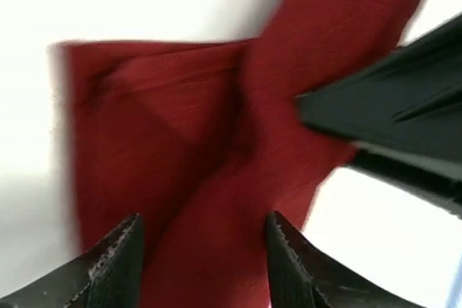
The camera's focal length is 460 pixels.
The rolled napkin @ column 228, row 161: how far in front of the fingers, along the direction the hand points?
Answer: 3 cm
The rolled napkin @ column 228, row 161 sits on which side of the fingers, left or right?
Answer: right
